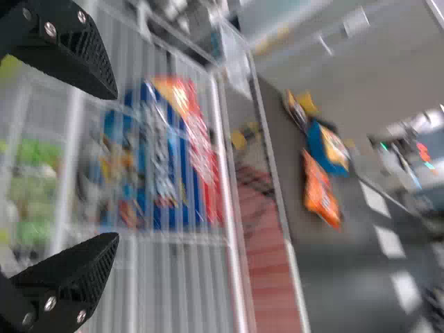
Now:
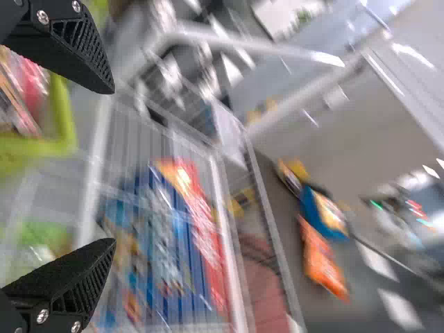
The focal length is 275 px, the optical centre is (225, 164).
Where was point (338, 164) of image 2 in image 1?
[349, 98]
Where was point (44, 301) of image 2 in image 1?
on the gripper
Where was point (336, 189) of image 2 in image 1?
[344, 125]
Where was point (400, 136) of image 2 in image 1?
[421, 69]
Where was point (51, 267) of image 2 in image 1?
on the gripper
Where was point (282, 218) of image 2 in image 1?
[285, 149]
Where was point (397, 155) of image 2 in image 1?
[413, 90]
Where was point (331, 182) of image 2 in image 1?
[340, 118]
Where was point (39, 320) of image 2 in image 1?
on the gripper
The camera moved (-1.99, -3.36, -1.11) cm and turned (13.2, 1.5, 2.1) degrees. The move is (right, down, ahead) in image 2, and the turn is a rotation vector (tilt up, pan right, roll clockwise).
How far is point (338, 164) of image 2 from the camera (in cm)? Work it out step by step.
Same point in image 1: (349, 98)
Lens distortion: small
Corrected for the turn = (349, 98) rotated by (-13.2, -1.5, -2.1) degrees = (336, 159)
Parallax in y = 159 - 164 = -5 px, too small to triangulate
Estimated depth ≈ 167.2 cm
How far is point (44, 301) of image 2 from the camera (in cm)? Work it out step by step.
Same point in image 1: it moves with the camera, so can't triangulate
Estimated depth ≈ 9.2 cm
